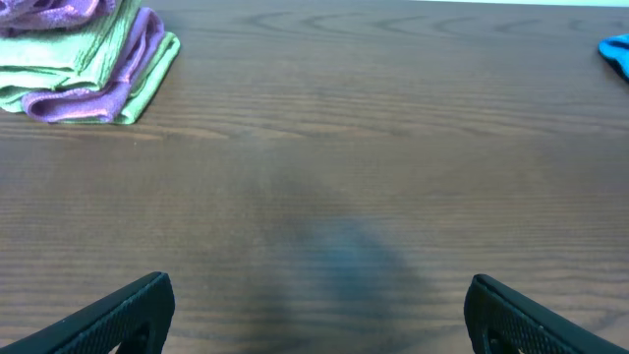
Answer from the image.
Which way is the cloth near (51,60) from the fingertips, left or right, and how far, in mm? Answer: 210mm to the left
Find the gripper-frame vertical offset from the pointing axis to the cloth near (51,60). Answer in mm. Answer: 45mm up
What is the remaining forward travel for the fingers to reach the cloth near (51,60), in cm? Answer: 19.4cm
